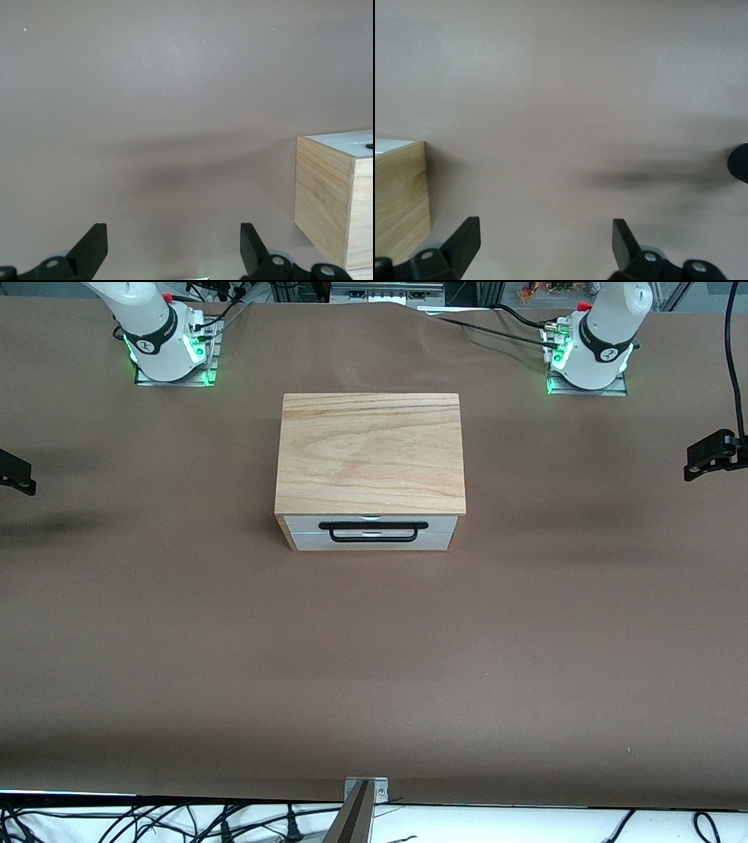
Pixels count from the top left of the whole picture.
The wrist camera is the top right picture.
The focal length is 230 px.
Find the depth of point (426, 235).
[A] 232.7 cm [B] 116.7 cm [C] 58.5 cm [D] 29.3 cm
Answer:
C
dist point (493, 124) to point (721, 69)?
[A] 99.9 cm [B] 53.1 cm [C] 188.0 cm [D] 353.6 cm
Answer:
B
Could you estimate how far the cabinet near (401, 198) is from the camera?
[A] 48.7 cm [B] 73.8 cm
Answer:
A
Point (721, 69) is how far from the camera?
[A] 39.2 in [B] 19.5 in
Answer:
B
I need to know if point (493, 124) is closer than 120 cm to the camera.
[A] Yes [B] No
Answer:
A
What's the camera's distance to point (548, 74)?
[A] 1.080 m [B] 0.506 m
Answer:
B
